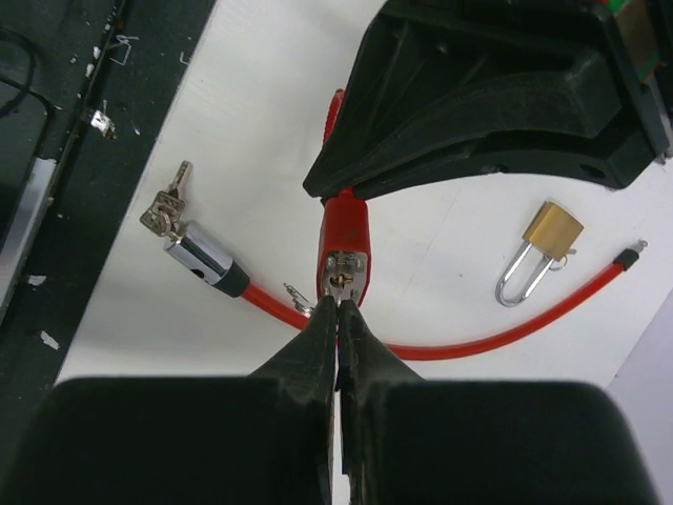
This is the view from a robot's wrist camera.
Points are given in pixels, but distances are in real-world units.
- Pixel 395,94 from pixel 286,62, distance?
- Straight line: 0.144 metres.
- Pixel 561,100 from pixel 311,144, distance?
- Straight line: 0.216 metres.
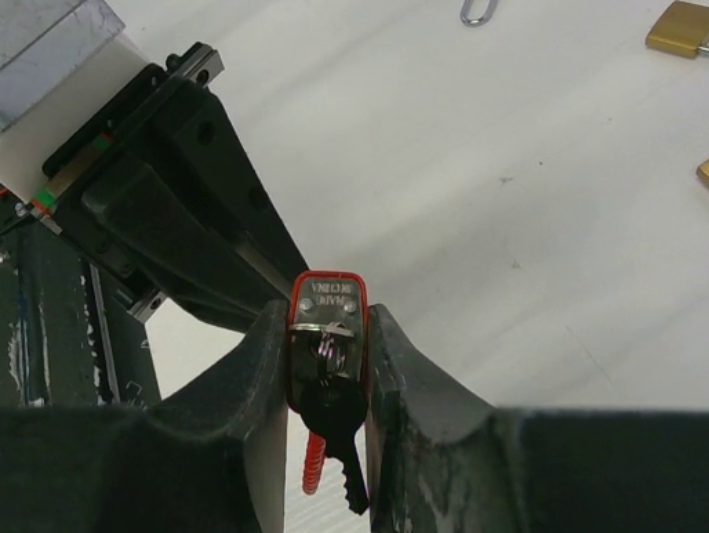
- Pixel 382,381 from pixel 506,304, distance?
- Straight line: 0.224 metres.
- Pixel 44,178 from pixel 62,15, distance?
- Straight line: 0.064 metres.
